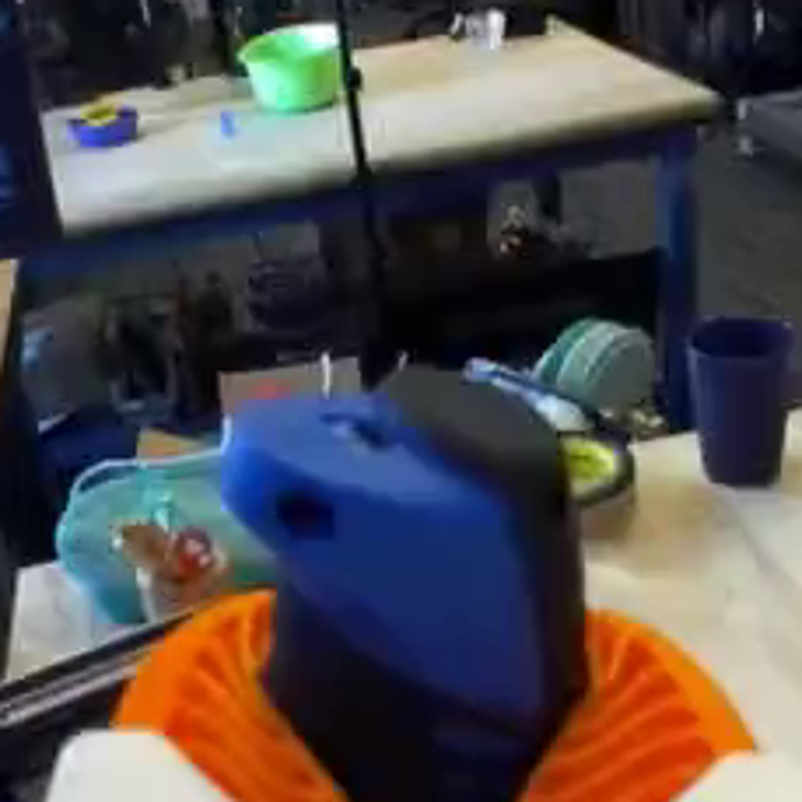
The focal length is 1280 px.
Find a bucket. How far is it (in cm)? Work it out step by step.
Location: (292, 61)
Edges: (249, 76), (339, 61)
Size in pixels = √((339 - 249)² + (76 - 61)²) = 91 px
Real size ≈ 17.4 cm
Depth = focal length · real size / size in pixels = 1280 · 17.4 / 91 = 244.7 cm
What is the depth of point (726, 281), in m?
3.42
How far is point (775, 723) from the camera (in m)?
0.72
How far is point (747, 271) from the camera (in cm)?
344.9
